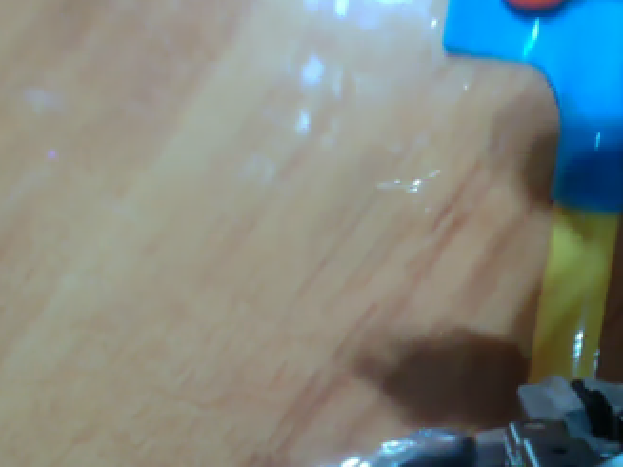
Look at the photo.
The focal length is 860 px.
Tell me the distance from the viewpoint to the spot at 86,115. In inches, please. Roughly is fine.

13 in.

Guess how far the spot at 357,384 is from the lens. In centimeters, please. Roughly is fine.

34 cm.

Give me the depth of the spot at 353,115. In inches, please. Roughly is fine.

13 in.

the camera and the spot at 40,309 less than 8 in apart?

No.

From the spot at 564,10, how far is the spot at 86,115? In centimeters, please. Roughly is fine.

18 cm.

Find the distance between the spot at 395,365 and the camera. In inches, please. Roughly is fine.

13 in.

